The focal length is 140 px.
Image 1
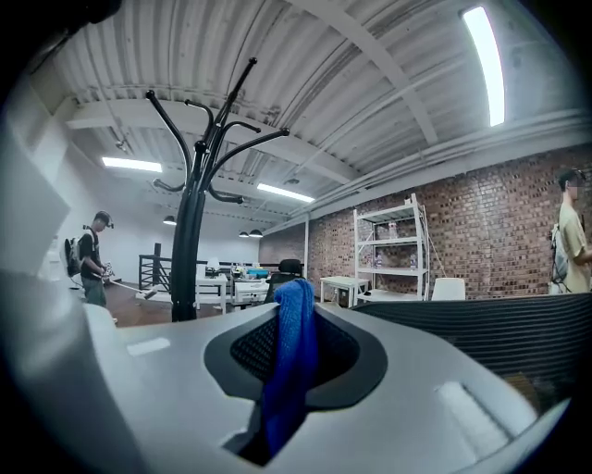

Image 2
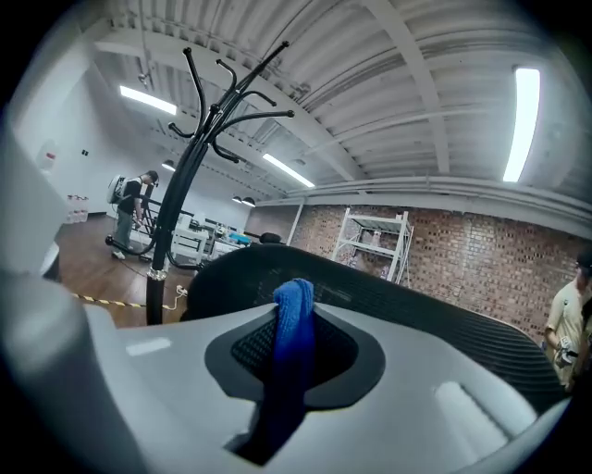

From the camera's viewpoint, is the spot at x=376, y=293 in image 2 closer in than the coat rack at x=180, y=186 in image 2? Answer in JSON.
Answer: {"result": true}
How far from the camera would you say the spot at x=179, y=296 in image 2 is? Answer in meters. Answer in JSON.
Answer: {"result_m": 1.45}
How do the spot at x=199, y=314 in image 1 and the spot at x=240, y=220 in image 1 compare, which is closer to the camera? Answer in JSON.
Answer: {"result": "spot at x=199, y=314 in image 1"}
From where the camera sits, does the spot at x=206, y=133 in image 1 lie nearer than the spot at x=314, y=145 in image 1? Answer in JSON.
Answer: {"result": true}
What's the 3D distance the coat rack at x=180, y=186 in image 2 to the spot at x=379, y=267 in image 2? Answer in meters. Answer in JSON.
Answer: {"result_m": 2.75}
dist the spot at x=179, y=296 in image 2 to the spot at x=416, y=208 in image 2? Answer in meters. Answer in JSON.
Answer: {"result_m": 3.94}
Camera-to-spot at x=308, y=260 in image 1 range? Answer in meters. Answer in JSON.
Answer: {"result_m": 4.47}
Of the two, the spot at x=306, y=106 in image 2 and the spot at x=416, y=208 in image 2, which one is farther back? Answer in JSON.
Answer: {"result": "spot at x=416, y=208 in image 2"}
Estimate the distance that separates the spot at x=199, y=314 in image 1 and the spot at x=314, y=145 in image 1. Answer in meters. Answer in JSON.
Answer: {"result_m": 3.88}
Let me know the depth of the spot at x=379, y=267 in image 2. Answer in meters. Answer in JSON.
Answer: {"result_m": 2.27}
